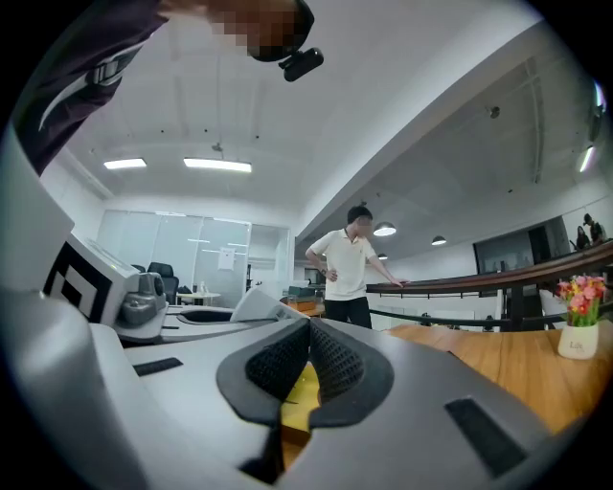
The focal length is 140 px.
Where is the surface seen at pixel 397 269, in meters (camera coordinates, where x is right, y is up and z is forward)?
(4.805, -1.445, 7.060)

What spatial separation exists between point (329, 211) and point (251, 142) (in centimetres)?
272.6

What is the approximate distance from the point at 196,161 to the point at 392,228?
15.608 feet

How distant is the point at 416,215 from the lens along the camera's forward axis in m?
4.935

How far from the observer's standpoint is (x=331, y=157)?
7.891 ft

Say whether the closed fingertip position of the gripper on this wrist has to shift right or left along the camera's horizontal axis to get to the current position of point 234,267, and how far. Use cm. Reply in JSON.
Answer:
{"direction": "left", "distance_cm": 201.7}

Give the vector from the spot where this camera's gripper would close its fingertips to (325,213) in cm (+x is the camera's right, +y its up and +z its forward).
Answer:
(33.7, 61.6, 266.3)

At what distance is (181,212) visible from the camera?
11.314 ft

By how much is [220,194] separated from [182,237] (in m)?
1.713

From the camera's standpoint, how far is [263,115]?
8.096ft

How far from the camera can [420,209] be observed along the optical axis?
447.3 cm

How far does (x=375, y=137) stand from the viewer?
4.334ft

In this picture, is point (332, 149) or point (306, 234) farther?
point (306, 234)

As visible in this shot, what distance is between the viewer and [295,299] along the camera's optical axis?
4.712 ft

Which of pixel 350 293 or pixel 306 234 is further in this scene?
pixel 306 234

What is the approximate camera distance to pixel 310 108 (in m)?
2.349

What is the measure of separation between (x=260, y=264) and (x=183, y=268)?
7.431 ft

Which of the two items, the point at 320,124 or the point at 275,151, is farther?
the point at 275,151

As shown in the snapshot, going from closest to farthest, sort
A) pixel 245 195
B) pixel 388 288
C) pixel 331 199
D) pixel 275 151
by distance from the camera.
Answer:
1. pixel 388 288
2. pixel 331 199
3. pixel 275 151
4. pixel 245 195

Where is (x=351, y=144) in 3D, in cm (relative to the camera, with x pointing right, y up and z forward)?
(62.0, 143.3, 181.5)

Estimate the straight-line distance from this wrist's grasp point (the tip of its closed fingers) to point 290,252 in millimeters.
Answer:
4221

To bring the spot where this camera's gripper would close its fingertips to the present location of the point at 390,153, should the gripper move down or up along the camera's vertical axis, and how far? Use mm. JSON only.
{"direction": "up", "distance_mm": 999}

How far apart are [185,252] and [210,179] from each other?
230.8 centimetres

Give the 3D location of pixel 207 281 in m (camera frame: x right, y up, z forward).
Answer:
(-2.684, -1.043, 3.334)

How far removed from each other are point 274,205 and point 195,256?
2754 mm

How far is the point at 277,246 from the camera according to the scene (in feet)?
15.413

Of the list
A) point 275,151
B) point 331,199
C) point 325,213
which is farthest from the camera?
point 275,151
